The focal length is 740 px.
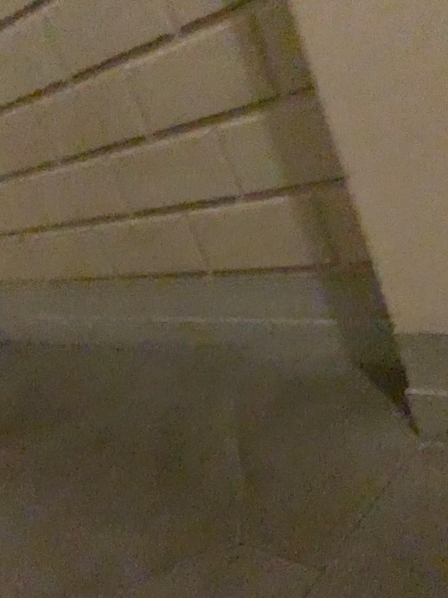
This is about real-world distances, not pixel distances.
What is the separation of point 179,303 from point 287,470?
1.11 m

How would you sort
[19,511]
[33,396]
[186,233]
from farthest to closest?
[33,396], [186,233], [19,511]

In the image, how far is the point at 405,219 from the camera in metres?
1.71

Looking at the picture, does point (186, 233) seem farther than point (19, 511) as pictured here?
Yes

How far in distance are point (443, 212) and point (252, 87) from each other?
856 mm

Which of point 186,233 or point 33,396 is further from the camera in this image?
point 33,396

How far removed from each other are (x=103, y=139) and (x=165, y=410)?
3.51 feet

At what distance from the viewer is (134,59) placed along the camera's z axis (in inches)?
98.7

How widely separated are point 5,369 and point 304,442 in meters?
2.27

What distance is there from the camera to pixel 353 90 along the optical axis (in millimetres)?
1638

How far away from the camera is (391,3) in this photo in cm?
148

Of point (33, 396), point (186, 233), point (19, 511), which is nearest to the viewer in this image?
point (19, 511)

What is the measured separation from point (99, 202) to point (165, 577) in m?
1.66

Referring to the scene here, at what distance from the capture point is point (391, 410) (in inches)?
87.7

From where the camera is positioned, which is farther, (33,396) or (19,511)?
(33,396)

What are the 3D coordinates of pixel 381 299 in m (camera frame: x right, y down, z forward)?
(0.42, 0.00, 1.96)

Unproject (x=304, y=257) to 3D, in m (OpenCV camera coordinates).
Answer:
(0.27, -0.14, 2.48)

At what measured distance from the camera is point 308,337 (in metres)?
2.64

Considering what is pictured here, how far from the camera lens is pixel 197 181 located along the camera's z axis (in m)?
2.64

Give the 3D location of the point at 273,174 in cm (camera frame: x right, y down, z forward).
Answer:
(16, -40, 237)

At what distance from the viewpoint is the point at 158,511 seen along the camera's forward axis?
2.21 m

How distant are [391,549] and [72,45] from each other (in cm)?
201

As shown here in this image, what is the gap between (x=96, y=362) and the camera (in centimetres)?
356
